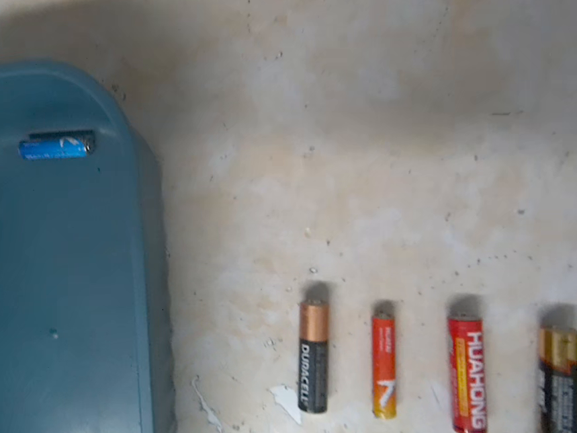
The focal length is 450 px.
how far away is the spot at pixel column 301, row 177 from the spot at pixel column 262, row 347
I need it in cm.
I get 8.1 centimetres.
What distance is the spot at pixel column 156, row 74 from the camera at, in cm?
About 23.3 centimetres from the camera.
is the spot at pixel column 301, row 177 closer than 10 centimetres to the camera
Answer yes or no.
no
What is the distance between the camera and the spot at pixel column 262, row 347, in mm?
It's about 231 millimetres away.
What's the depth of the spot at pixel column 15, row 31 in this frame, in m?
The camera is 0.233 metres from the spot at pixel column 15, row 31.
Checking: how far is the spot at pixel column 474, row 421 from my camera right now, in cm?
Around 21.8 centimetres.
